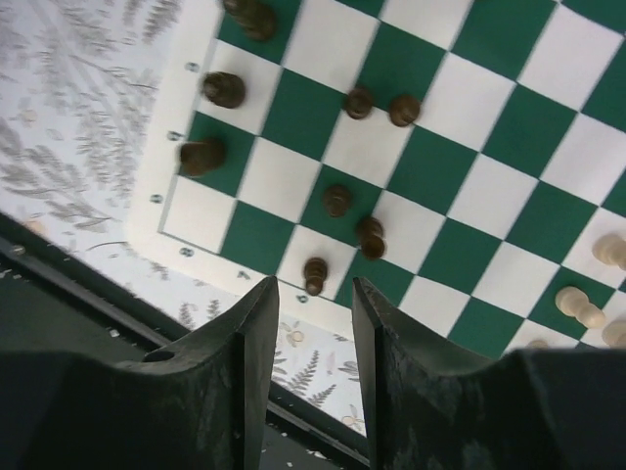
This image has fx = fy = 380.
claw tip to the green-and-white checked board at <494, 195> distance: 122mm
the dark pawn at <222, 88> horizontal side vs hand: left
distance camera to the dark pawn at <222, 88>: 166mm
